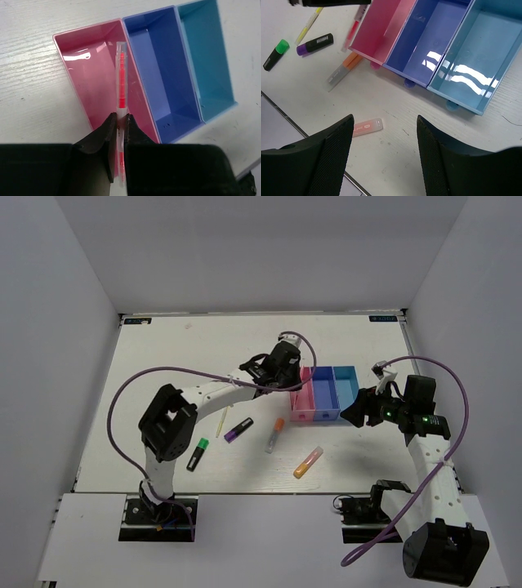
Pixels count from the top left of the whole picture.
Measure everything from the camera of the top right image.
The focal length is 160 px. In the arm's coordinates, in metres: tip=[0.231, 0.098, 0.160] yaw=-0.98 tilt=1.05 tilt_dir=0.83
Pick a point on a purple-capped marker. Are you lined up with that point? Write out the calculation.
Purple-capped marker: at (314, 44)
Where the gripper would land if lowered vertically: (418, 119)
Offset right in the picture ~ -0.250 m
Offset up in the picture ~ 0.177 m
Picture right, in the arm's axes = (cos(yaw), sin(yaw)) = (cos(-0.98), sin(-0.98)) = (0.557, -0.830)
Picture up, in the arm's axes = (-sin(yaw), cos(yaw)) = (0.830, 0.557)
Move = offset right * picture right + offset up * picture up = -0.250 * (0.557, -0.830) + 0.177 * (0.830, 0.557) = (0.008, 0.306) m
New position = tip + move = (0.231, 0.098) + (0.008, 0.306) = (0.239, 0.404) m
Length of the move = sqrt(0.008**2 + 0.306**2) = 0.306 m
Lined up (within 0.02 m)? 0.306 >= 0.02, so no
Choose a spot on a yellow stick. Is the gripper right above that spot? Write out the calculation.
Yellow stick: at (308, 25)
Where the gripper would land if lowered vertically: (418, 119)
Offset right in the picture ~ -0.291 m
Offset up in the picture ~ 0.242 m
Picture right, in the arm's axes = (cos(yaw), sin(yaw)) = (cos(-0.98), sin(-0.98)) = (0.557, -0.830)
Picture up, in the arm's axes = (-sin(yaw), cos(yaw)) = (0.830, 0.557)
Move = offset right * picture right + offset up * picture up = -0.291 * (0.557, -0.830) + 0.242 * (0.830, 0.557) = (0.039, 0.376) m
New position = tip + move = (0.231, 0.098) + (0.039, 0.376) = (0.270, 0.474) m
Length of the move = sqrt(0.039**2 + 0.376**2) = 0.378 m
Lined up (within 0.02 m)? 0.378 >= 0.02, so no
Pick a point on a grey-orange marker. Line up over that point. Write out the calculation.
Grey-orange marker: at (342, 70)
Where the gripper would land if lowered vertically: (418, 119)
Offset right in the picture ~ -0.163 m
Offset up in the picture ~ 0.103 m
Picture right, in the arm's axes = (cos(yaw), sin(yaw)) = (cos(-0.98), sin(-0.98)) = (0.557, -0.830)
Picture up, in the arm's axes = (-sin(yaw), cos(yaw)) = (0.830, 0.557)
Move = offset right * picture right + offset up * picture up = -0.163 * (0.557, -0.830) + 0.103 * (0.830, 0.557) = (-0.005, 0.193) m
New position = tip + move = (0.231, 0.098) + (-0.005, 0.193) = (0.226, 0.291) m
Length of the move = sqrt((-0.005)**2 + 0.193**2) = 0.193 m
Lined up before moving (within 0.02 m)? 0.193 >= 0.02, so no
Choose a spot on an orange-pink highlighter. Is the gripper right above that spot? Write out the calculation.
Orange-pink highlighter: at (366, 126)
Where the gripper would land if lowered vertically: (418, 119)
Offset right in the picture ~ -0.101 m
Offset up in the picture ~ -0.014 m
Picture right, in the arm's axes = (cos(yaw), sin(yaw)) = (cos(-0.98), sin(-0.98)) = (0.557, -0.830)
Picture up, in the arm's axes = (-sin(yaw), cos(yaw)) = (0.830, 0.557)
Move = offset right * picture right + offset up * picture up = -0.101 * (0.557, -0.830) + (-0.014) * (0.830, 0.557) = (-0.068, 0.076) m
New position = tip + move = (0.231, 0.098) + (-0.068, 0.076) = (0.163, 0.174) m
Length of the move = sqrt((-0.068)**2 + 0.076**2) = 0.102 m
Lined up (within 0.02 m)? 0.102 >= 0.02, so no
